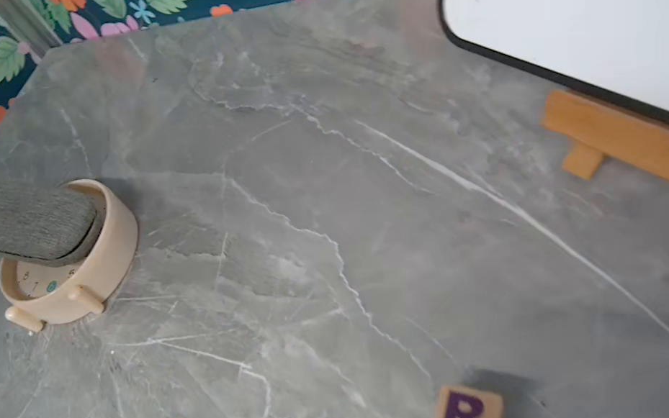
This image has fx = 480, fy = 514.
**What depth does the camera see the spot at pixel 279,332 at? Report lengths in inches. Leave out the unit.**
12.8

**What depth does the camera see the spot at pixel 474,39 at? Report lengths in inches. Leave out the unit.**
13.4

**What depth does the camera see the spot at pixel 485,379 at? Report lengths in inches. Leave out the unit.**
10.5

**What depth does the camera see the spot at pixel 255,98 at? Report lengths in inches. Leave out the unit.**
19.1

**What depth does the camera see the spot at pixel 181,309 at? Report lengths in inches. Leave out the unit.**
14.4

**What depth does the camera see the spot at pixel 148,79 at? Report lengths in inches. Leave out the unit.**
23.1

